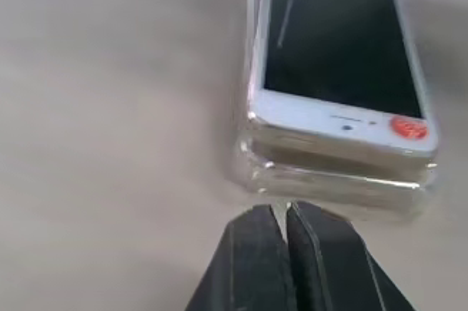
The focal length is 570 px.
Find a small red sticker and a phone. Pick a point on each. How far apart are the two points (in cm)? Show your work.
Small red sticker: pixel (415, 130), depth ≈ 15.4 cm
Phone: pixel (346, 111), depth ≈ 15.6 cm
Gap across the image ≈ 2.0 cm
Depth gap = 15.6 - 15.4 = 0.2 cm
Total distance = √(gap across the image² + depth gap²) = √(2.0² + 0.2²) = 2.0 cm
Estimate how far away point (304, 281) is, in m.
0.07
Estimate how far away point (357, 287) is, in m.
0.07
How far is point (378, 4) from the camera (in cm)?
20.8
